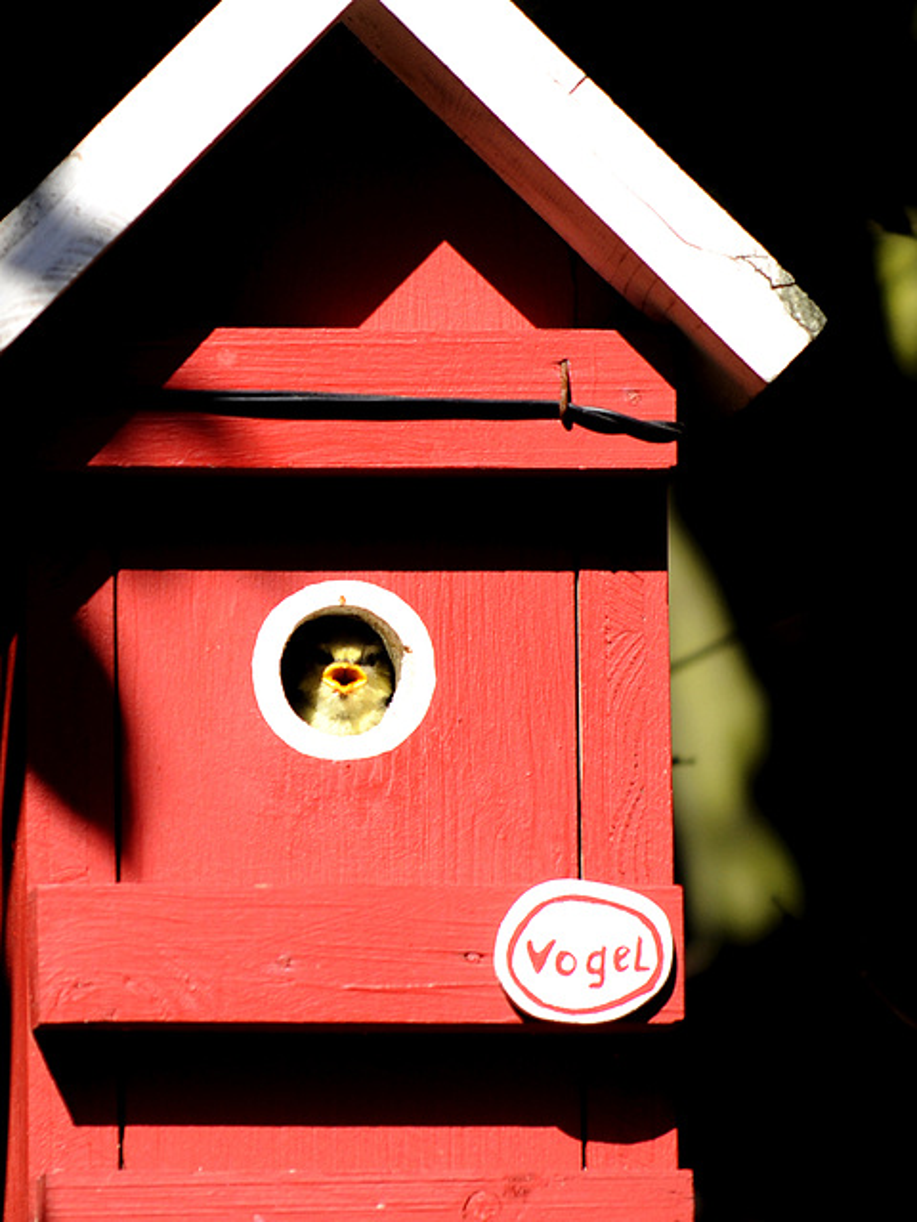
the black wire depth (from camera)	505 millimetres.
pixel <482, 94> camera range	488 millimetres.
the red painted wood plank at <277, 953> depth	495 millimetres.
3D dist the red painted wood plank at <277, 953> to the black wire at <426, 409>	141 millimetres.
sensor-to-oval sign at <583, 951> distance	499 millimetres.
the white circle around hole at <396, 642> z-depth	521 millimetres.
